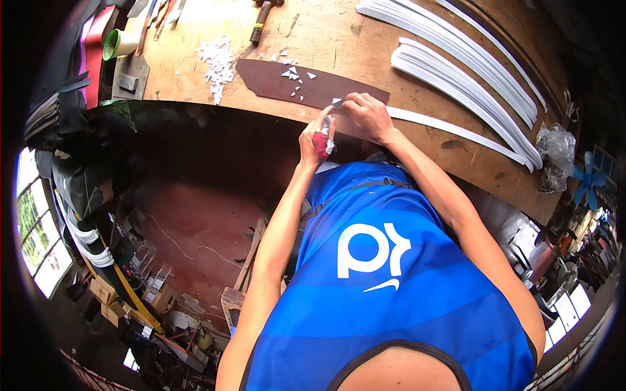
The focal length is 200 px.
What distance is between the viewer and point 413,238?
273mm

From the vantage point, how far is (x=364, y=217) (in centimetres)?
29.8

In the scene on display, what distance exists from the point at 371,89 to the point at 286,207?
357 mm

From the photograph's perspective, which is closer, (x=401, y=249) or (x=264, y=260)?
(x=401, y=249)

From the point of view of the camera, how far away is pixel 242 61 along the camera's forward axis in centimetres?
41.6

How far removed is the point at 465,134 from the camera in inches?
18.78

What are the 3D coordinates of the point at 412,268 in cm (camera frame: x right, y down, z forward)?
(11.3, 9.2, 22.7)

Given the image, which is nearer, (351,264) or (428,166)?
(351,264)

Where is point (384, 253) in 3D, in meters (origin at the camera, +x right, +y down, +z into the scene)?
(0.082, 0.077, 0.255)

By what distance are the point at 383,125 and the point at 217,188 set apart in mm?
1401

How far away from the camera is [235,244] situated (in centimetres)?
164.8

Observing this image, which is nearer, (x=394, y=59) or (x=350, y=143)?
(x=394, y=59)

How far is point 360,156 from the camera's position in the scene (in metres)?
1.253

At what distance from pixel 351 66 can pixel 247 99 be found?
0.287m

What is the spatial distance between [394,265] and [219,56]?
63.5cm

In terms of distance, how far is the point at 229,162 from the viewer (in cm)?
134.8

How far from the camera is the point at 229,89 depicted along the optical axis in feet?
1.489

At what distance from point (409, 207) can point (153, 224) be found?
2292 millimetres

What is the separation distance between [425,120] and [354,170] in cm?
25.7

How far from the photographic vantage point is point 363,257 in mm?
254

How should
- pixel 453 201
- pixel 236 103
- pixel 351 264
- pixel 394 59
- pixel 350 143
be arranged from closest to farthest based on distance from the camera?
1. pixel 351 264
2. pixel 453 201
3. pixel 394 59
4. pixel 236 103
5. pixel 350 143

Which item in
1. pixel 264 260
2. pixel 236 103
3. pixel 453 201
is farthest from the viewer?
pixel 236 103

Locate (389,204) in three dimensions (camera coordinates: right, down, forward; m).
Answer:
(0.109, 0.014, 0.322)
